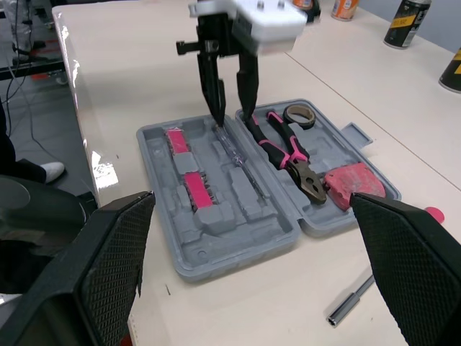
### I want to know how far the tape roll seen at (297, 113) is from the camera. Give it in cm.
The depth is 40.1 cm.

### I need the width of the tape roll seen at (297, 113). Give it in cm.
I'd put it at 4.4 cm.

